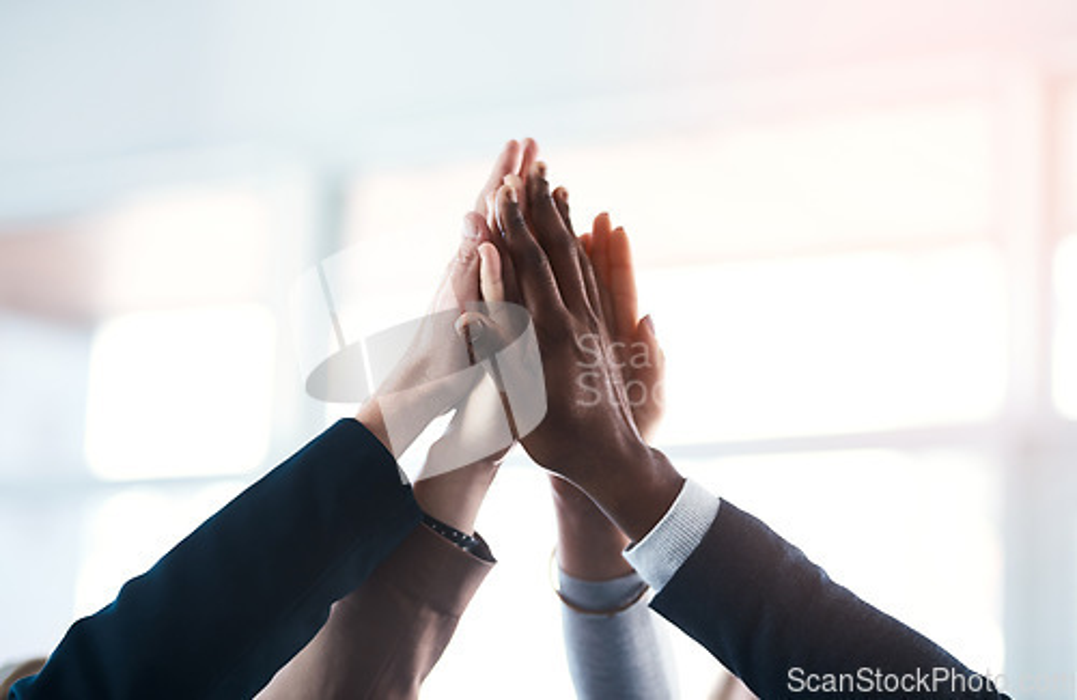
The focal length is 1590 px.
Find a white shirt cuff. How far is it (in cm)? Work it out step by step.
Position in the image: (675, 535)
Edges: (642, 578), (707, 492)
Size in the image = √((707 - 642)² + (578 - 492)²) = 108 px
Real size ≈ 6.5 cm
Distance from the camera = focal length · real size / size in the image = 1590 · 6.5 / 108 = 95.7 cm
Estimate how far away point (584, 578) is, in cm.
114.5
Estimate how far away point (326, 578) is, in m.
0.974
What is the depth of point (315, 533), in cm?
97.2
